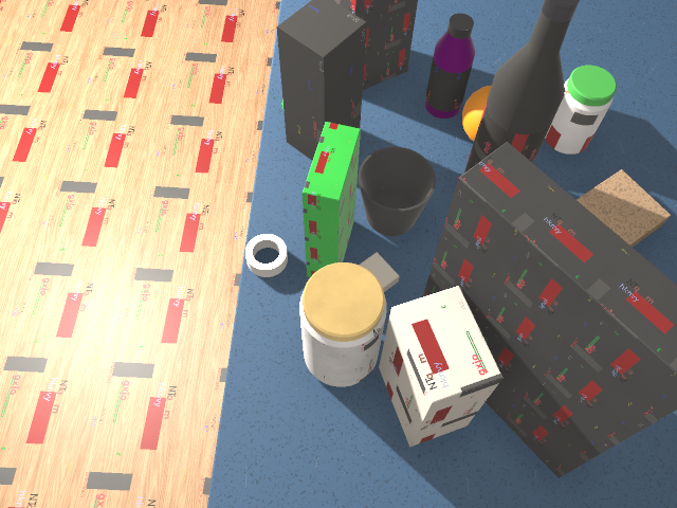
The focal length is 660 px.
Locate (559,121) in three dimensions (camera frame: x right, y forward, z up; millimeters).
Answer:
(285, 841, 172)

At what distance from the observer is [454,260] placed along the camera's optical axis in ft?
1.905

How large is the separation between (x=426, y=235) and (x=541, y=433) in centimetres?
27.9

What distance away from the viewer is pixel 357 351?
0.628 metres

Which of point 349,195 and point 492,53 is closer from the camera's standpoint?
point 349,195

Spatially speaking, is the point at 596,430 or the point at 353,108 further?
the point at 353,108

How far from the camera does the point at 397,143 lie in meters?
0.886

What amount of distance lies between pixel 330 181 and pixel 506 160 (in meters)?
0.191

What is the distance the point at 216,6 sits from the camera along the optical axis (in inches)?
85.69

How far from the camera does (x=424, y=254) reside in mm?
805

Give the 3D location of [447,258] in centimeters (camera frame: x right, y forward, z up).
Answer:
(9.8, 58.8, -0.4)

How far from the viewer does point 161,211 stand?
1797 mm

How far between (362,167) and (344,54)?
129mm

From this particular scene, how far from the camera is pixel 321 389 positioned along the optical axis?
72.2 centimetres

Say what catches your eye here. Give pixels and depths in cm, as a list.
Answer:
- block (381, 271): 77.3 cm
- bottle (526, 89): 66.2 cm
- box (330, 196): 62.8 cm

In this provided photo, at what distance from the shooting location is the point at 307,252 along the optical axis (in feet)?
2.405

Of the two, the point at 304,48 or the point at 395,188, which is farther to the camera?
the point at 395,188

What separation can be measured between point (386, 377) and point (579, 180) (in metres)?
0.386
